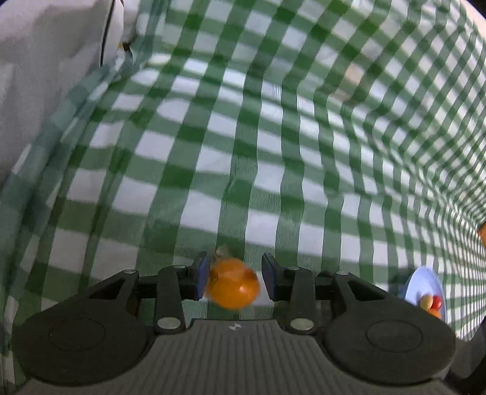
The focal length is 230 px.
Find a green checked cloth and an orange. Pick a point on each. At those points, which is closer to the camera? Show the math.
Green checked cloth: at (243, 152), depth: about 24.0 cm
Orange: at (232, 289), depth: about 13.8 cm
Comparison: 13.8 < 24.0
Answer: orange
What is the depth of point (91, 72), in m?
0.183
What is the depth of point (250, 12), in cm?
23.9
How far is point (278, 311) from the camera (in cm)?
18.3
